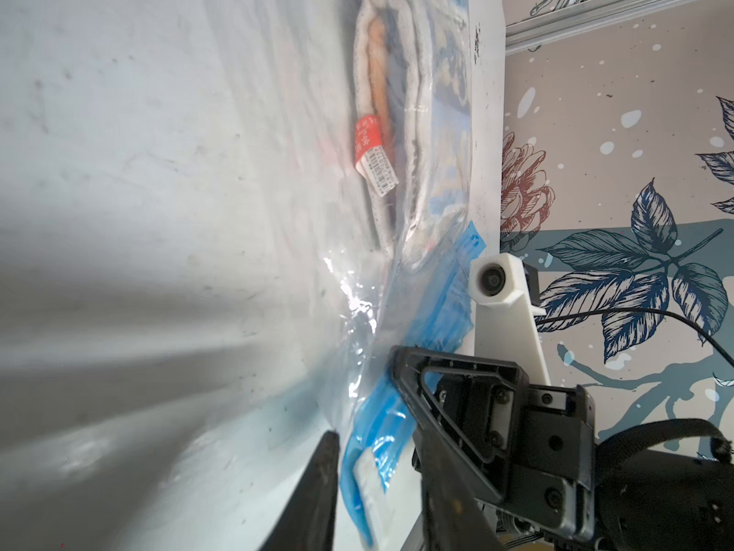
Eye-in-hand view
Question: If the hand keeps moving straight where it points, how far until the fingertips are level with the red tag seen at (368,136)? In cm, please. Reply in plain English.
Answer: Still 9.4 cm.

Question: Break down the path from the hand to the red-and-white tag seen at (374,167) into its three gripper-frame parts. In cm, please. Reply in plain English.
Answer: Shift 0.3 cm to the left, 6.2 cm up and 9.2 cm forward.

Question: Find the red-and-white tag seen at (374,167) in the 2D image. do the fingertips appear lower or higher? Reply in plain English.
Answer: In the 2D image, the fingertips appear lower than the red-and-white tag seen at (374,167).

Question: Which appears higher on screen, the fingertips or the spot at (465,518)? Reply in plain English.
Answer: The fingertips are higher in the photo.

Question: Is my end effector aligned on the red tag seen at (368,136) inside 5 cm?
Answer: no

